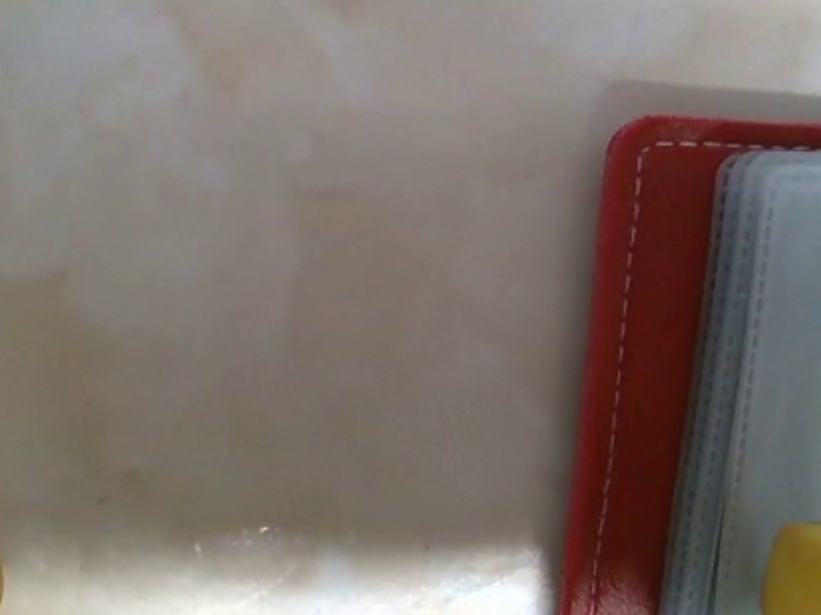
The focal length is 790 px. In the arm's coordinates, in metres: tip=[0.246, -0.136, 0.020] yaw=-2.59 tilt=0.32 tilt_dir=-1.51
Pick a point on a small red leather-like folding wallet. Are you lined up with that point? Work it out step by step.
Small red leather-like folding wallet: pixel (664, 160)
Going straight down, the gripper lands at: (370, 516)
Offset right in the picture ≈ 0.034 m
Offset up in the picture ≈ 0.047 m
Picture right, in the arm's axes = (cos(yaw), sin(yaw)) = (cos(-2.59), sin(-2.59)) = (-0.852, -0.524)
Picture up, in the arm's axes = (-sin(yaw), cos(yaw)) = (0.524, -0.852)
Move = offset right · picture right + offset up · picture up = 0.034 · (-0.852, -0.524) + 0.047 · (0.524, -0.852) = (-0.004, -0.058) m
Target = tip + move = (0.246, -0.136) + (-0.004, -0.058) = (0.242, -0.194) m
Length of the move = √((-0.004)² + (-0.058)²) = 0.058 m
Lined up (within 0.02 m)? 0.058 ≥ 0.02, so no
